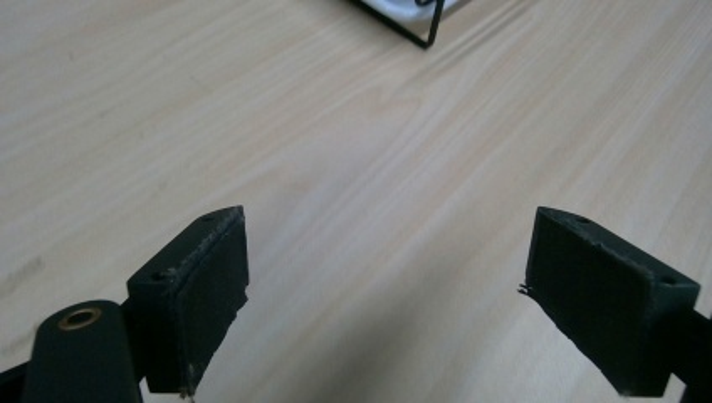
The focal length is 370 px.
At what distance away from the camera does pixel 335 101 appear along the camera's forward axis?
0.20 metres

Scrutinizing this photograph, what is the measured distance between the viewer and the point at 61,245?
0.15 metres

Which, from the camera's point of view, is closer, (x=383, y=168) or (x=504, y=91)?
(x=383, y=168)

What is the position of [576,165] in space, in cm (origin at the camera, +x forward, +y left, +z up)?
(18.4, -11.2, 1.8)

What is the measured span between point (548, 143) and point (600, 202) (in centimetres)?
3.8

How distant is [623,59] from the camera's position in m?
0.23

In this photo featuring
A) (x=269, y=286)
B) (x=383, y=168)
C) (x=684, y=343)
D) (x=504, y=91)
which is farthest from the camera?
(x=504, y=91)

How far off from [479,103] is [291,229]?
12.4 centimetres

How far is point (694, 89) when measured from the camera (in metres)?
0.21

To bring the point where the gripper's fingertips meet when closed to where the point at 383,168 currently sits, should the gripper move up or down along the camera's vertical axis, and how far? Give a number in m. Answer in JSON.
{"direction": "up", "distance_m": 0.023}

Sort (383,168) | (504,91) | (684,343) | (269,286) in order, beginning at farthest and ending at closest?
(504,91) → (383,168) → (269,286) → (684,343)

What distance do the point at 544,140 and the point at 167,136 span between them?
0.19 meters

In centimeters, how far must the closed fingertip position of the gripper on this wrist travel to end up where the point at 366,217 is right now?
5.1

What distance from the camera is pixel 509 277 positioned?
154mm

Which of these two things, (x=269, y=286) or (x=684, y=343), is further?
(x=269, y=286)

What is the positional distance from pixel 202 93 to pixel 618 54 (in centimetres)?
25.2

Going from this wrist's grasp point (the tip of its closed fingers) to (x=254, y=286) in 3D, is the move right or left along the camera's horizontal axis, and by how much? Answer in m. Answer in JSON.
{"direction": "left", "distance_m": 0.051}

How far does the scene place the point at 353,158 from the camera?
0.588 ft

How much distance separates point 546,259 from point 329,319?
0.09 metres

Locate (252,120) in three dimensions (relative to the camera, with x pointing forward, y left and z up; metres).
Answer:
(0.188, 0.054, 0.042)

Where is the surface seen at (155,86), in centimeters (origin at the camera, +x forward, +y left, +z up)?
(19.7, 10.9, 6.3)

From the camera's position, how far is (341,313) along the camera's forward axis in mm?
144

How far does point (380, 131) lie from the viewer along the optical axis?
0.616 ft

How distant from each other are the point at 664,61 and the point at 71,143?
340 mm

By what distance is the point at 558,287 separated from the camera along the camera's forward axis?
85 millimetres

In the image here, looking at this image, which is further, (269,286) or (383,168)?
(383,168)

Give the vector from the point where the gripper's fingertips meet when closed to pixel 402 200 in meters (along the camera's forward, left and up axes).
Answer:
(0.056, -0.012, 0.008)
